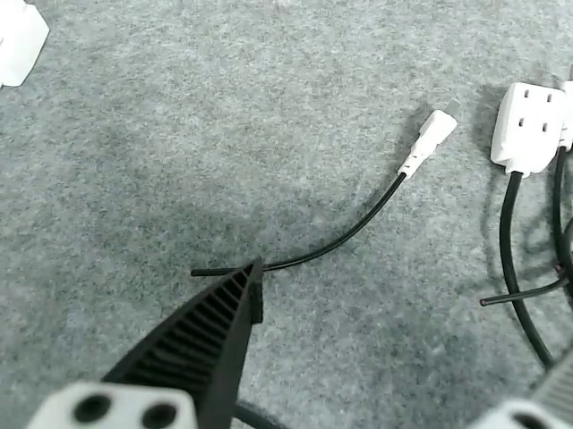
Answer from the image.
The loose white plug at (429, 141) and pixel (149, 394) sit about 7.5 inches from each other.
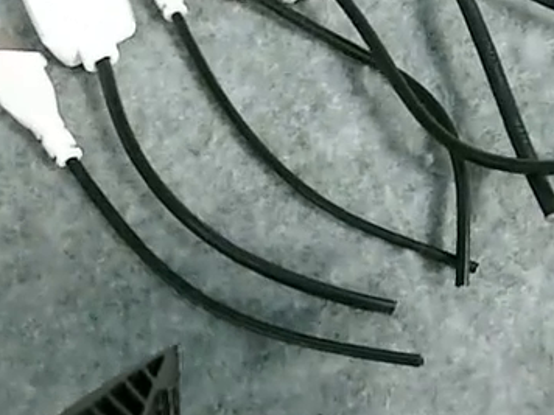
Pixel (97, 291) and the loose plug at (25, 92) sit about 2.6 inches from each other.
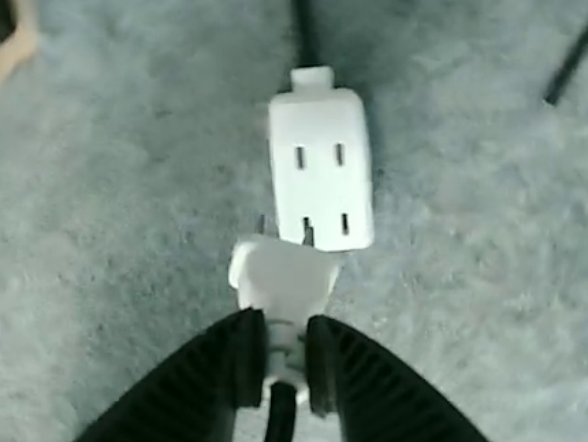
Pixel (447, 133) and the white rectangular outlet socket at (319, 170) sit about 1.9 inches from each other.
